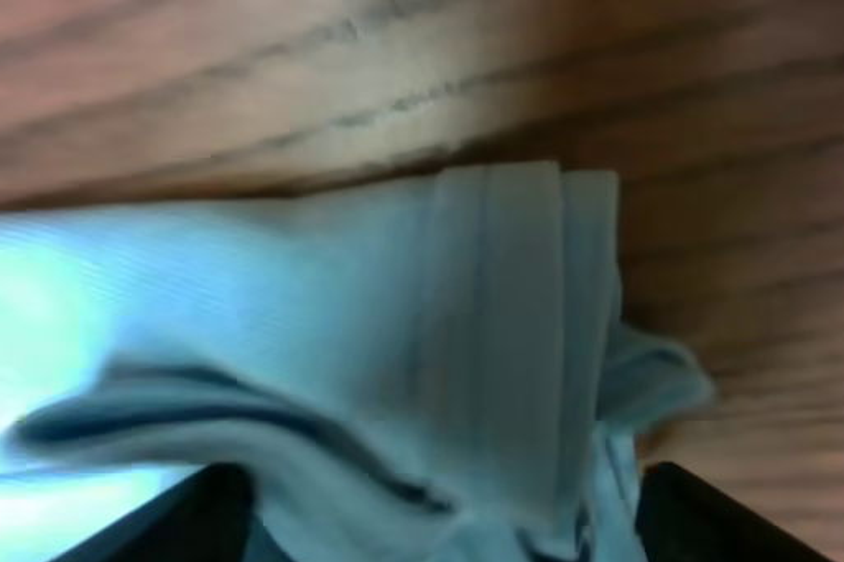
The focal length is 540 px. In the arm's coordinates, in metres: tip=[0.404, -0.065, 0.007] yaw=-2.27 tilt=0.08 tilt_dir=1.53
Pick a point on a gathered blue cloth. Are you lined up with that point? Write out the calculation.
Gathered blue cloth: at (334, 313)
Spot straight below the gripper: (441, 489)
Gap right in the image ≈ -0.016 m
Gap up in the image ≈ 0.036 m
Image right, in the arm's axes = (cos(yaw), sin(yaw)) = (cos(-2.27), sin(-2.27)) = (-0.644, -0.765)
Image up, in the arm's axes = (-sin(yaw), cos(yaw)) = (0.765, -0.644)
Move = gap right × image right + gap up × image up = -0.016 × (-0.644, -0.765) + 0.036 × (0.765, -0.644) = (0.038, -0.011) m
Target = tip + move = (0.404, -0.065) + (0.038, -0.011) = (0.442, -0.076) m
Length of the move = √(0.038² + (-0.011)²) = 0.040 m
Lined up (within 0.02 m)? 0.040 ≥ 0.02, so no
